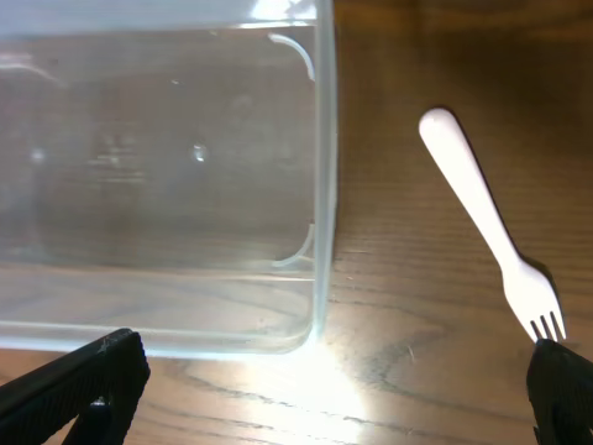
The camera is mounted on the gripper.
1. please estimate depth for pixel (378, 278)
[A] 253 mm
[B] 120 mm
A
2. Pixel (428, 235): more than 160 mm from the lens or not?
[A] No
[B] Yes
B
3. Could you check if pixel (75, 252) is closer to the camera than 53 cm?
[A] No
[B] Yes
B
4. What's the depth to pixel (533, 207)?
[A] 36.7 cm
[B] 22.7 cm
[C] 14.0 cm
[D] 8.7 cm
B
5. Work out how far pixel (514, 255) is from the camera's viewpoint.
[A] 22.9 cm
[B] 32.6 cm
A
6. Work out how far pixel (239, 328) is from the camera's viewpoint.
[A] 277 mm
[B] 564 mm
A
